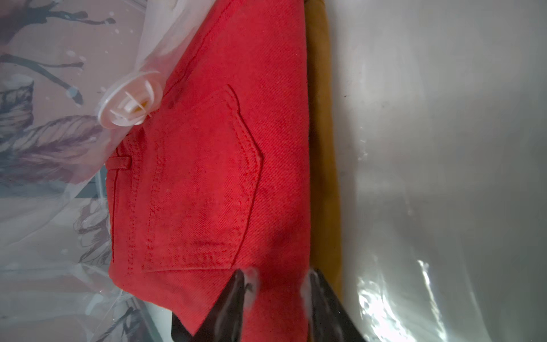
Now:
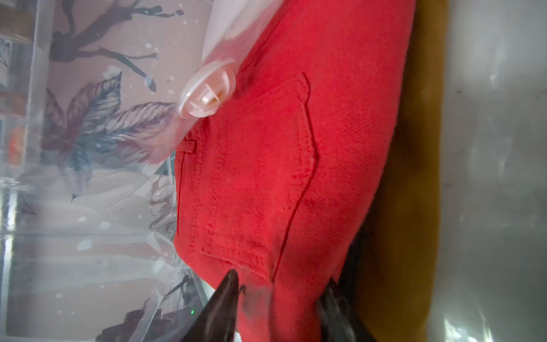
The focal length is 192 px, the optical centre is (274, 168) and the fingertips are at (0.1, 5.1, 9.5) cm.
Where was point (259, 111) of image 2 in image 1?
[194, 120]
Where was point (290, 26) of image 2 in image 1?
[212, 44]
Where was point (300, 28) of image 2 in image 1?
[220, 46]
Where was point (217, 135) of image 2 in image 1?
[154, 147]
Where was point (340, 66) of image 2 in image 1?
[263, 83]
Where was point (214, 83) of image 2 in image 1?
[136, 92]
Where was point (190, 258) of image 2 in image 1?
[130, 282]
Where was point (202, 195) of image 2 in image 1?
[139, 211]
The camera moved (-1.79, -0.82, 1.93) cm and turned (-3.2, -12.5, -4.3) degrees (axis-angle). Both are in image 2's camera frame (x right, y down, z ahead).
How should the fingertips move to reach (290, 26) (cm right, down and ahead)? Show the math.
Same point in image 1: (212, 44)
Lens distortion: small
Without the rotation = (212, 44) rotated by (3.2, 12.5, 4.3) degrees = (264, 31)
Shift in x = 264 - 290 = -26 px
Pixels from centre = 264 - 274 = -10 px
Depth = (focal length · move right - pixels from centre · move ahead) / shift = (192 · (-1.79) - (-10) · 1.93) / (-26) = (-343.68 - (-19.3)) / (-26) = -324.38 / (-26) = 12.5 cm
Right of the camera ≈ 1.0 cm
Down from the camera ≈ -8.6 cm
Offset = (right, down, depth) - fingertips = (1.0, -8.6, 12.5) - (0.1, 5.1, 9.5) = (0.9, -13.7, 3.0) cm
Between the fingers? no
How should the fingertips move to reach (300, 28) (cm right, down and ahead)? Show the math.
Same point in image 1: (220, 46)
Lens distortion: small
Without the rotation = (220, 46) rotated by (3.2, 12.5, 4.3) degrees = (272, 32)
Shift in x = 272 - 300 = -28 px
Pixels from centre = 272 - 274 = -2 px
Depth = (focal length · move right - pixels from centre · move ahead) / shift = (192 · (-1.79) - (-2) · 1.93) / (-28) = (-343.68 - (-3.86)) / (-28) = -339.82 / (-28) = 12.1 cm
Right of the camera ≈ 1.6 cm
Down from the camera ≈ -8.2 cm
Offset = (right, down, depth) - fingertips = (1.6, -8.2, 12.1) - (0.1, 5.1, 9.5) = (1.5, -13.3, 2.6) cm
Between the fingers? no
